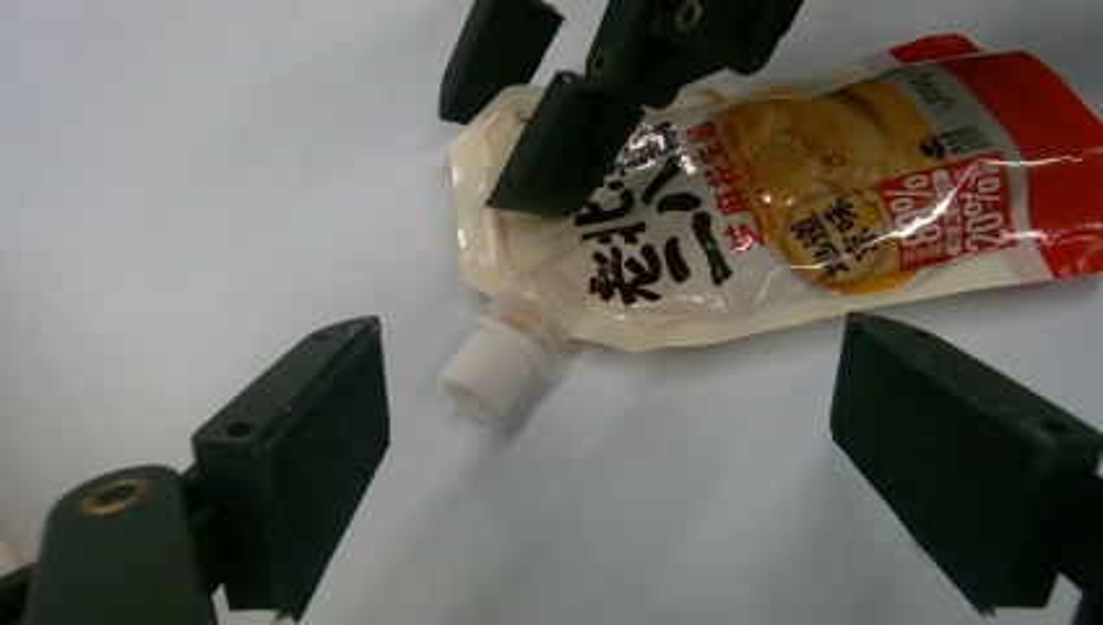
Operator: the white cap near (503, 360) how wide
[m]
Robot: It's about 0.017 m across.
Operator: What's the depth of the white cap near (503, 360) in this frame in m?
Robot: It's about 0.128 m away.
